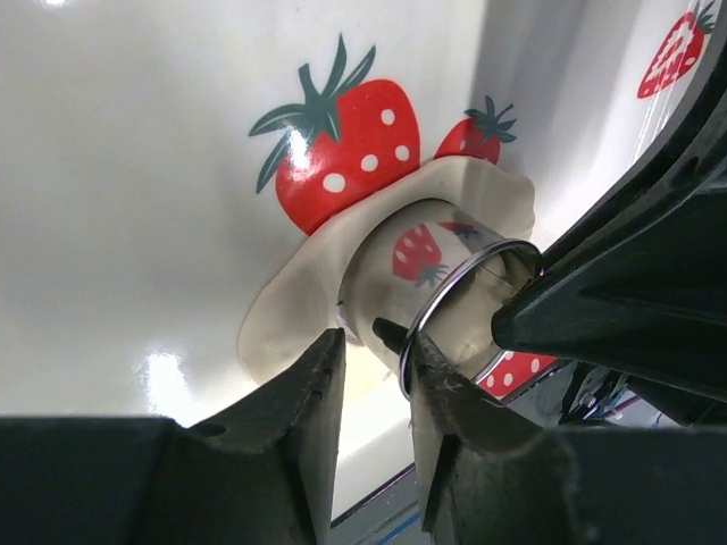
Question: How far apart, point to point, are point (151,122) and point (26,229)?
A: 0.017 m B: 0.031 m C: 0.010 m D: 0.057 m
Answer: B

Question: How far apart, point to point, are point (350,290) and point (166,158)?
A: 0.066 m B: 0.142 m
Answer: A

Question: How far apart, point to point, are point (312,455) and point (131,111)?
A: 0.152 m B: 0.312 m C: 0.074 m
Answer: C

